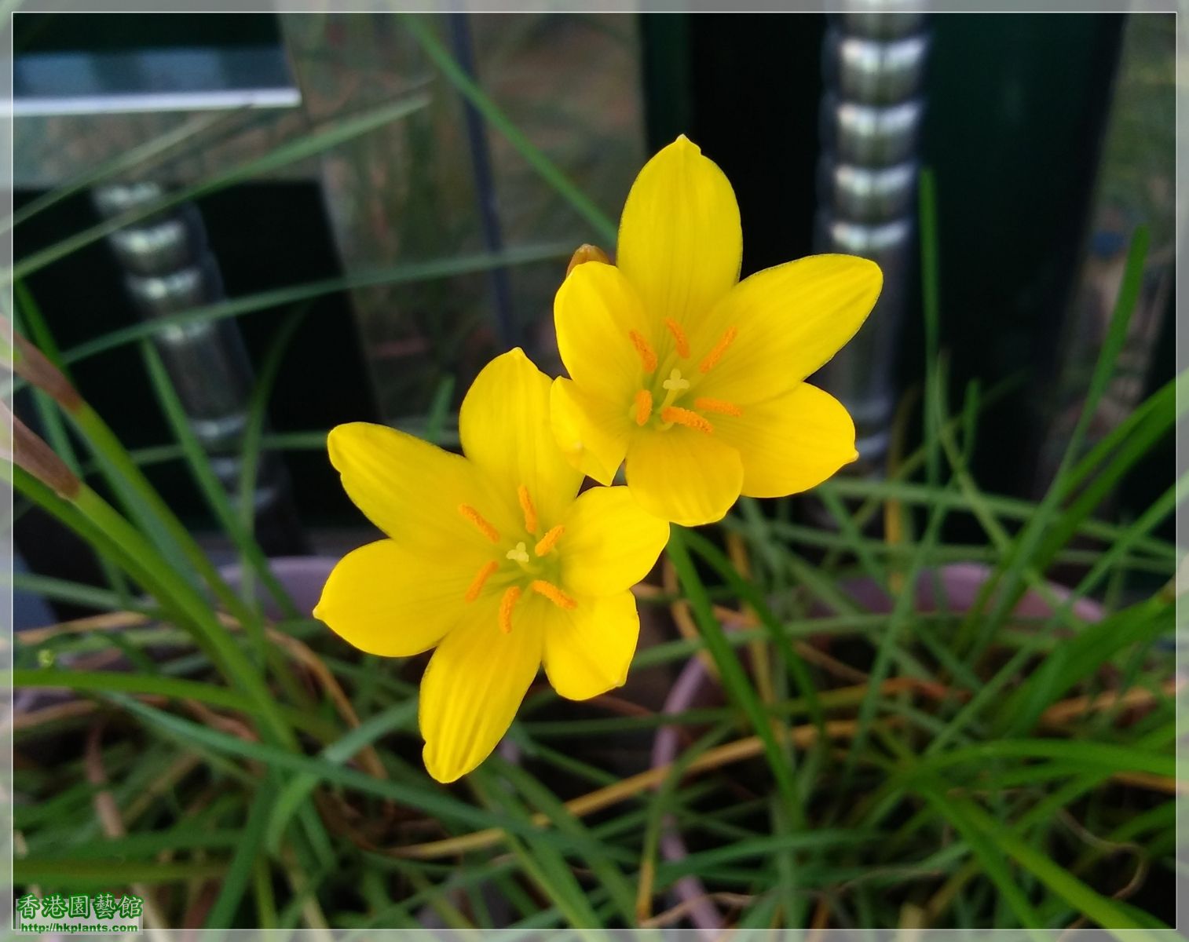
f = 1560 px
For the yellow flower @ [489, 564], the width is 4cm.
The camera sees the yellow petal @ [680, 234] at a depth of 17cm.
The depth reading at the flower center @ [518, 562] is 19cm.
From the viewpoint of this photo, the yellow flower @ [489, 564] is 18cm away.
